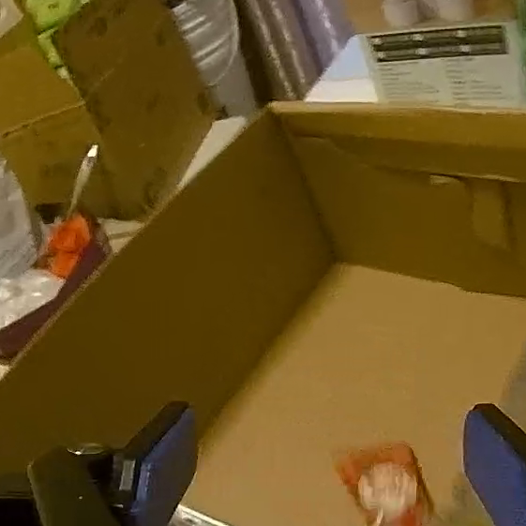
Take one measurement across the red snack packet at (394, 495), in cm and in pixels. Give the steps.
Physical span: about 3.1 cm
Edges: (364, 511), (423, 481)
Span in pixels = sqrt((423 - 364)^2 + (511 - 481)^2) = 66 px
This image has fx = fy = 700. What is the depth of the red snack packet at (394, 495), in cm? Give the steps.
Distance from the camera = focal length * physical span / span in pixels = 700 * 3.1 / 66 = 32.9 cm
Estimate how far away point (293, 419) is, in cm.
39.6
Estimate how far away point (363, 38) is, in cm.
54.2
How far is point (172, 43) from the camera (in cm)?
139.3
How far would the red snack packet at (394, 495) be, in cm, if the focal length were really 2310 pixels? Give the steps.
Distance from the camera = focal length * physical span / span in pixels = 2310 * 3.1 / 66 = 108.5 cm
